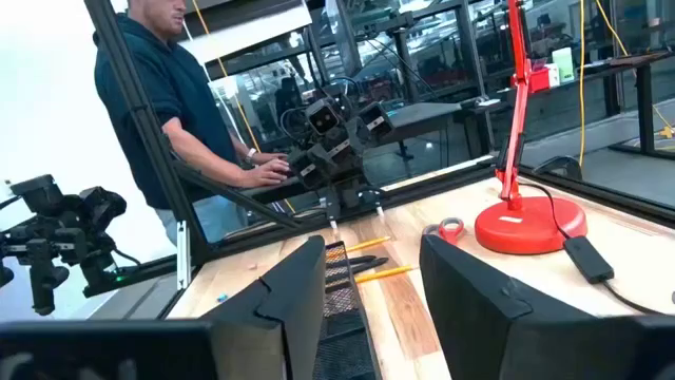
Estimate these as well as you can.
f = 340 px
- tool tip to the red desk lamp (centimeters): 43.4
